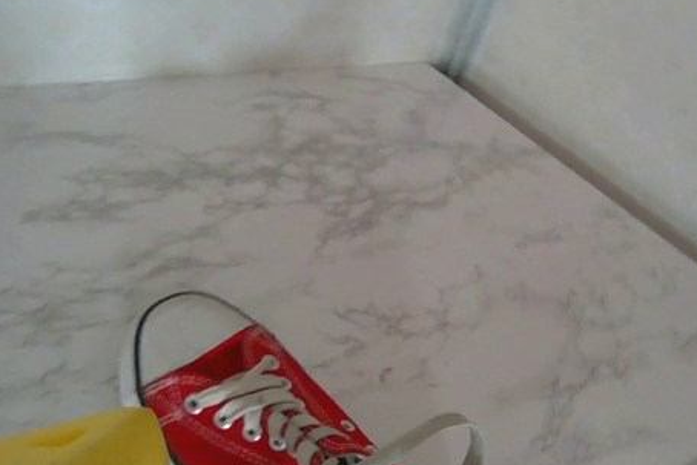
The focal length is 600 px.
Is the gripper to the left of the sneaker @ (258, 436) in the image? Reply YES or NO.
NO
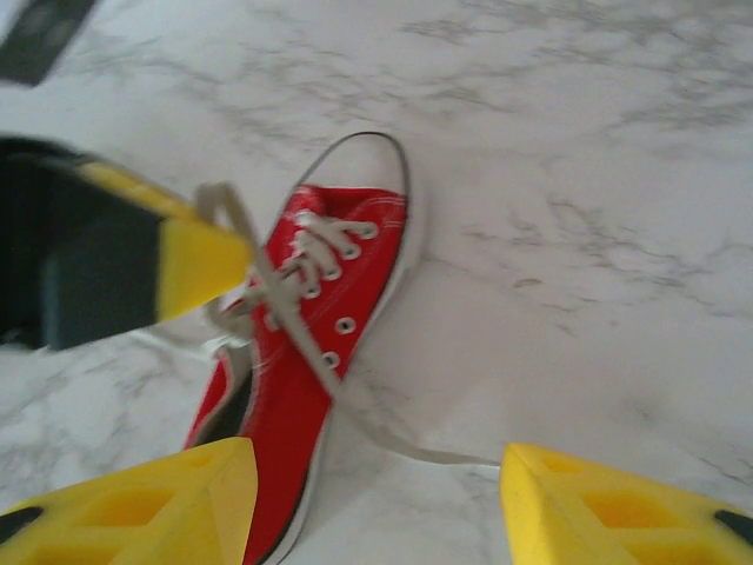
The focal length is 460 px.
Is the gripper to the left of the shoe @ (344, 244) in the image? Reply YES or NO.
NO
